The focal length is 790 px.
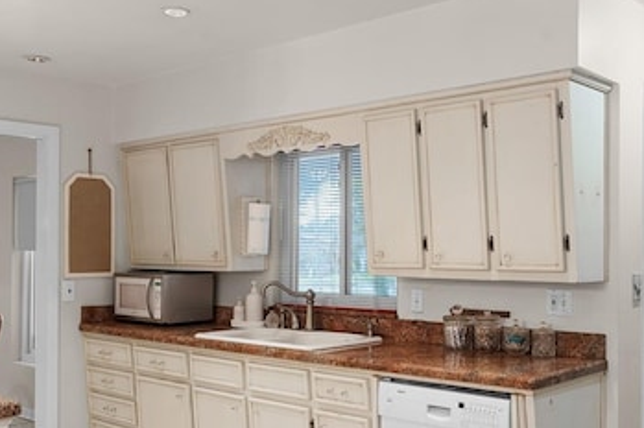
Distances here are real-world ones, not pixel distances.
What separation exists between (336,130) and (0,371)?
4398 mm

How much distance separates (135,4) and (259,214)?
144 centimetres

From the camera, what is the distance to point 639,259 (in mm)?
3353

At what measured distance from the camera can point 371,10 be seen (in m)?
3.50

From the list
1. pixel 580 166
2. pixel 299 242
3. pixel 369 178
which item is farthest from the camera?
pixel 299 242

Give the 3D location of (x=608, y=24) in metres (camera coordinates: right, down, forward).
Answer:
(1.13, -0.75, 3.17)

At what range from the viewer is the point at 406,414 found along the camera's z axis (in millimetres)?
2960

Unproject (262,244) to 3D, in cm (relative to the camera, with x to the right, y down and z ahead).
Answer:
(-34, 18, 453)

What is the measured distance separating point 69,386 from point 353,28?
108 inches

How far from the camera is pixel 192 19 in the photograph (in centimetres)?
369

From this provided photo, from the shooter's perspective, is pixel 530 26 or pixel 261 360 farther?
pixel 261 360

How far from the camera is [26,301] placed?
260 inches

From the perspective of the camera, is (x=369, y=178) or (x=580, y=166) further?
(x=369, y=178)

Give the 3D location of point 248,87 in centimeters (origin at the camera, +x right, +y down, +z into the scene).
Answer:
(-39, -67, 429)

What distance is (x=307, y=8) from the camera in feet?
11.4

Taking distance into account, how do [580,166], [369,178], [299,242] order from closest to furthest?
[580,166], [369,178], [299,242]

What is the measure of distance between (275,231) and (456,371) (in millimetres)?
2037

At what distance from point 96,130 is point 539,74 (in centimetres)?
300

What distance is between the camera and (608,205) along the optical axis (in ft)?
10.6

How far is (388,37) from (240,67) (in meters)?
1.04

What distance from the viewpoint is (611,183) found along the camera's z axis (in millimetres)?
3228

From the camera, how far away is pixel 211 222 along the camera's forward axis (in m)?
4.56
